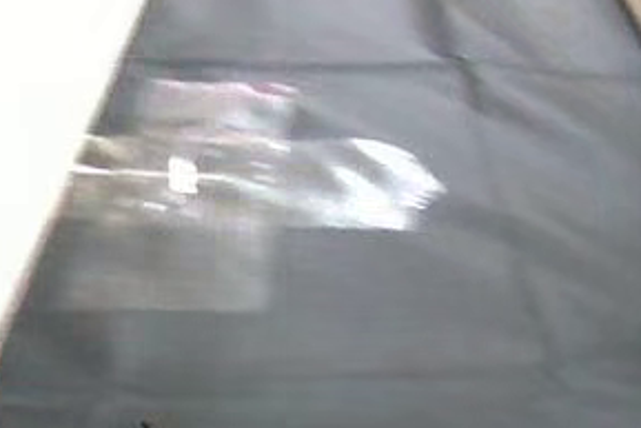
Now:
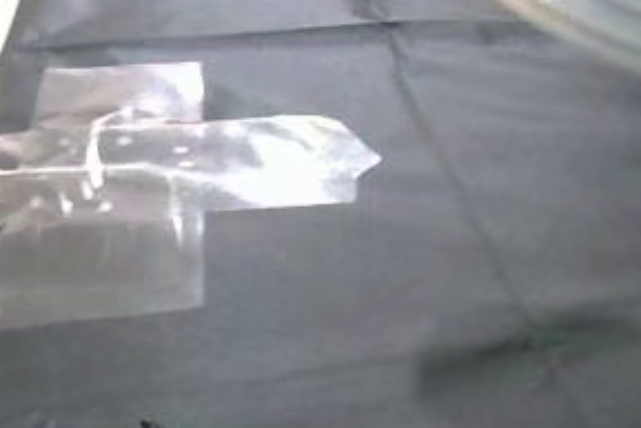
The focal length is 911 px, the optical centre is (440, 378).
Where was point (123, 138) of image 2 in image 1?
[209, 150]
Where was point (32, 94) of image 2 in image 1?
[136, 102]
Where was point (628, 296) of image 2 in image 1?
out of view
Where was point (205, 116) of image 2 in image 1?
[286, 136]
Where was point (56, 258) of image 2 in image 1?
[141, 253]
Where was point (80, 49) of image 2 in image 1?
[185, 64]
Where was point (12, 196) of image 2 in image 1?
[107, 193]
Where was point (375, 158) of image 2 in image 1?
[437, 191]
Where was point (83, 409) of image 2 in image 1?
[148, 391]
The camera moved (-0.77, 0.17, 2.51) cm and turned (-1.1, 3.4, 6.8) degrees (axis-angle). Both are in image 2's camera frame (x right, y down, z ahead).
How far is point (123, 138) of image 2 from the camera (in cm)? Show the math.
Same point in image 1: (209, 150)
Lens distortion: small
Corrected for the turn = (209, 150) rotated by (1.1, -3.4, -6.8) degrees = (122, 160)
Parallax in y = 160 - 138 = 22 px
Pixels from centre = 160 - 378 = -218 px
Depth = (focal length · move down - pixels from centre · move ahead) / parallax = (911 · 0.17 - (-218) · 2.51) / 22 = (154.87 - (-547.18)) / 22 = 702.05 / 22 = 31.9 cm
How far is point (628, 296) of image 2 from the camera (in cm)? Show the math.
Same point in image 1: out of view, so can't triangulate
Estimated depth ≈ 26.5 cm
